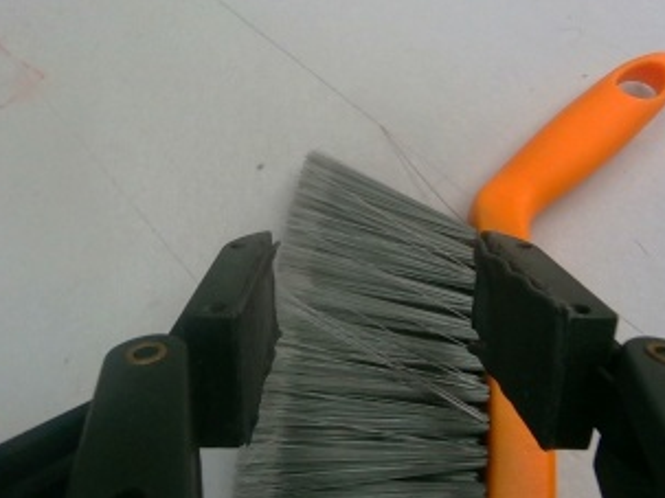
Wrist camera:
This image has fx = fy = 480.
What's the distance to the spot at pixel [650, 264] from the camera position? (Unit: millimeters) It's roughly 160 millimeters from the lens.
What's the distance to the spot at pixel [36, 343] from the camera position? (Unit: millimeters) It's roughly 149 millimeters from the lens.
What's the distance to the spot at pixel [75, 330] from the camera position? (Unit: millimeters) It's roughly 151 millimeters from the lens.
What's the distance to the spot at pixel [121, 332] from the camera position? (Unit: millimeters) It's roughly 150 millimeters from the lens.
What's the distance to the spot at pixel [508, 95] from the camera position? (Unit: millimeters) It's roughly 196 millimeters from the lens.
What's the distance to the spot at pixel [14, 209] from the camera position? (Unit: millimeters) It's roughly 172 millimeters from the lens.
